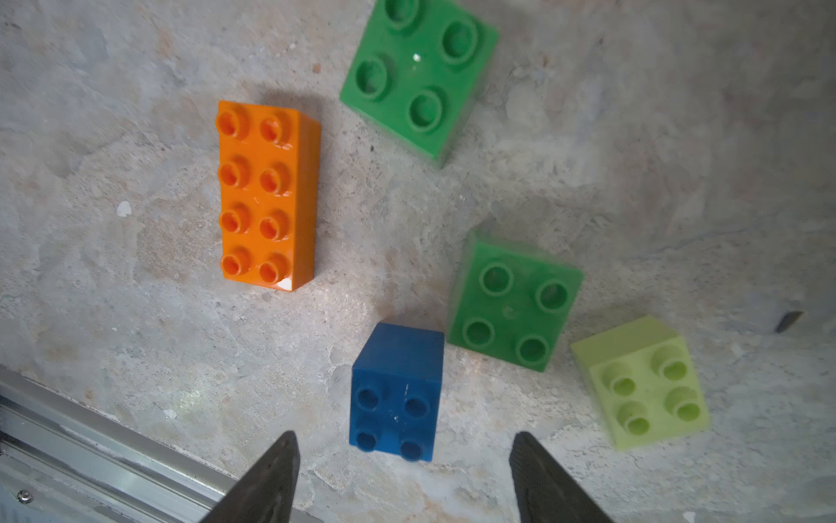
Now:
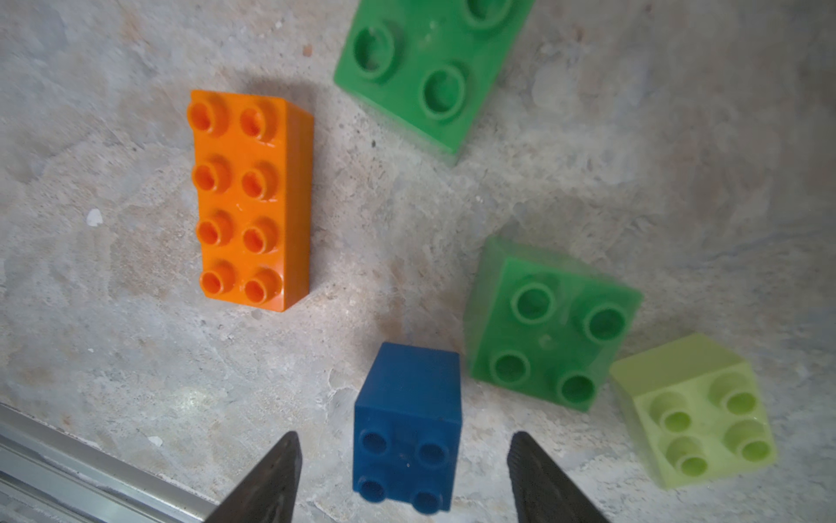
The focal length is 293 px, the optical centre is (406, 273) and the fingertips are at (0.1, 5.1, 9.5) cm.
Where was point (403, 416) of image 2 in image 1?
[392, 377]
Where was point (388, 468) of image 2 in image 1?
[379, 422]
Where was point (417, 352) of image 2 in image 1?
[407, 330]
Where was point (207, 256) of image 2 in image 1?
[228, 241]
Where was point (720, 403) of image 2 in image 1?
[658, 370]
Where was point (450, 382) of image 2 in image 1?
[434, 353]
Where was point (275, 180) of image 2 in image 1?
[288, 177]
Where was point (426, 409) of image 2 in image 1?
[412, 372]
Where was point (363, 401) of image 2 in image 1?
[359, 365]
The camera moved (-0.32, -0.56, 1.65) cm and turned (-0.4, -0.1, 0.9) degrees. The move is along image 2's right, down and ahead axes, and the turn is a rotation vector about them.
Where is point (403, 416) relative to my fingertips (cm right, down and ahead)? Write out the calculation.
Match in image 1: (392, 377)
Lens distortion: small
Without the rotation = (392, 377) rotated by (0.4, 0.1, -0.9) degrees = (394, 375)
Disparity in y = 375 - 416 = -41 px
Pixels from centre = 375 - 273 = 102 px
Depth = (focal length × move down - pixels from centre × move ahead) / disparity = (293 × (-0.56) - 102 × 1.65) / (-41) = (-164.08 - 168.3) / (-41) = -332.38 / (-41) = 8.1 cm
Right of the camera ≈ -0.1 cm
Down from the camera ≈ 3.7 cm
Offset = (right, down, depth) - fingertips = (-0.1, 3.7, 8.1) - (0.1, 5.1, 9.5) = (-0.2, -1.4, -1.4) cm
Between the fingers? no
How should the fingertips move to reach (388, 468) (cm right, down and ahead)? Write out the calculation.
Match in image 1: (379, 422)
Lens distortion: small
Without the rotation = (379, 422) rotated by (0.4, 0.1, -0.9) degrees = (382, 420)
Disparity in y = 420 - 468 = -48 px
Pixels from centre = 420 - 273 = 147 px
Depth = (focal length × move down - pixels from centre × move ahead) / disparity = (293 × (-0.56) - 147 × 1.65) / (-48) = (-164.08 - 242.55) / (-48) = -406.63 / (-48) = 8.5 cm
Right of the camera ≈ -0.5 cm
Down from the camera ≈ 5.2 cm
Offset = (right, down, depth) - fingertips = (-0.5, 5.2, 8.5) - (0.1, 5.1, 9.5) = (-0.6, 0.1, -1.0) cm
Between the fingers? yes
